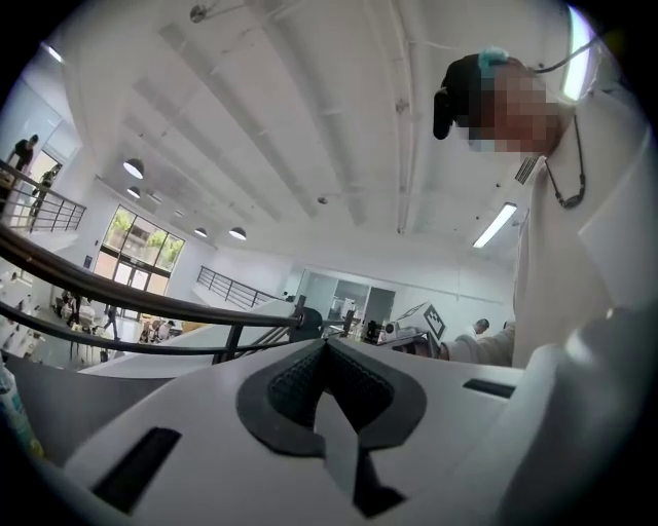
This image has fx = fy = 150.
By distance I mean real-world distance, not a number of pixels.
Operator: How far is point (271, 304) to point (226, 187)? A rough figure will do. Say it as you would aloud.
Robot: three hundred fifty-one centimetres
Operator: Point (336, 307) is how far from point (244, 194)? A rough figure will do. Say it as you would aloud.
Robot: four hundred twenty-three centimetres
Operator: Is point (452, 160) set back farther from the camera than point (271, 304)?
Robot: no
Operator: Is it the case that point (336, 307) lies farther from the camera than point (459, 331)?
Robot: yes
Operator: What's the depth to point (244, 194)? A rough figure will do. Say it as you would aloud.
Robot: three hundred eighty-one centimetres
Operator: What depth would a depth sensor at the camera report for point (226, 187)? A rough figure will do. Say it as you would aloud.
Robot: three hundred sixty-nine centimetres
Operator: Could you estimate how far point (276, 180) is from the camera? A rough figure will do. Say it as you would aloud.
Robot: three hundred twenty-five centimetres
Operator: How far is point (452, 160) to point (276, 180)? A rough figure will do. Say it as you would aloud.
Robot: three hundred thirty-eight centimetres
